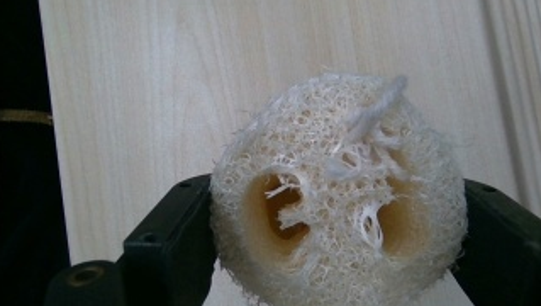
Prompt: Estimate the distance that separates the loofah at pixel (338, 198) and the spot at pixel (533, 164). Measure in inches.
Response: 5.1 inches

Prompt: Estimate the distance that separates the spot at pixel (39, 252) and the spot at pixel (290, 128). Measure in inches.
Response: 11.0 inches

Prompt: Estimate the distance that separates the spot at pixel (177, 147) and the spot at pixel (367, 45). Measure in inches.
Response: 3.9 inches

